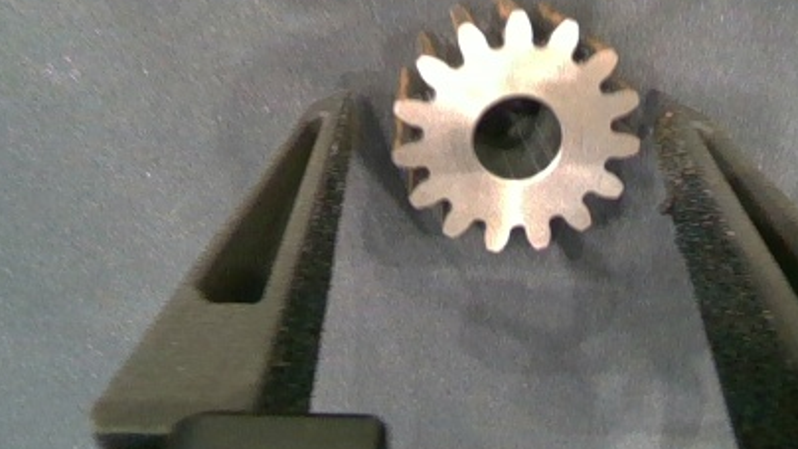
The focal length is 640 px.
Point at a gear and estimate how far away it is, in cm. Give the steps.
Location: (510, 139)
Edge pixels: (476, 220), (558, 15)
Size in pixels = √((558 - 476)² + (220 - 15)²) = 221 px
Physical size ≈ 3.9 cm
Distance from the camera = focal length · physical size / size in pixels = 640 · 3.9 / 221 = 11.3 cm
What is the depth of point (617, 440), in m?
0.164
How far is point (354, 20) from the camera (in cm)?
12.4
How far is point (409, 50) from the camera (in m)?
0.127
